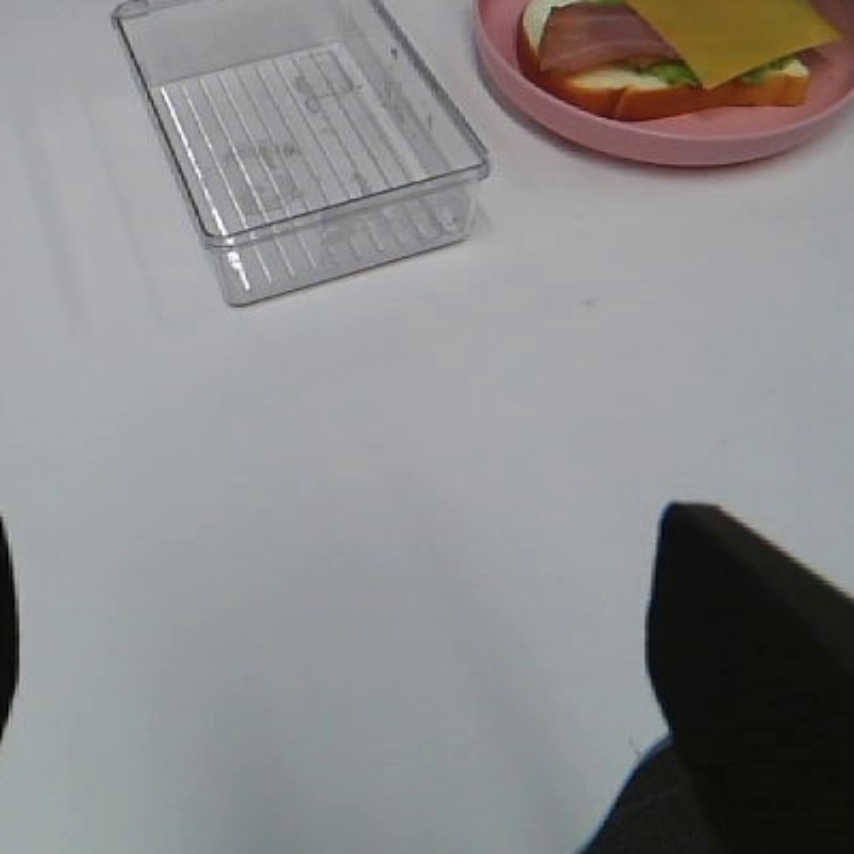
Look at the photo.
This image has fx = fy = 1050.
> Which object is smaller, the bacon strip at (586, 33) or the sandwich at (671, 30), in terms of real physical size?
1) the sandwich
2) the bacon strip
2
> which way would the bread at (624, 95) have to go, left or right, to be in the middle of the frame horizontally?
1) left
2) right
1
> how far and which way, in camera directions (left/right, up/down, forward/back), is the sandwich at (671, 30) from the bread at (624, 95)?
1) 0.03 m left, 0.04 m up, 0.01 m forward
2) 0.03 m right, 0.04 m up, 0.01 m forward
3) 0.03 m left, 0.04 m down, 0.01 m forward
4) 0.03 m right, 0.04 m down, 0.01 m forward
2
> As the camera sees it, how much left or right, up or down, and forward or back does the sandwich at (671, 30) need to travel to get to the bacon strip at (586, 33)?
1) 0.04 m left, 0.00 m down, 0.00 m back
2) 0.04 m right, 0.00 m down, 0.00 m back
1
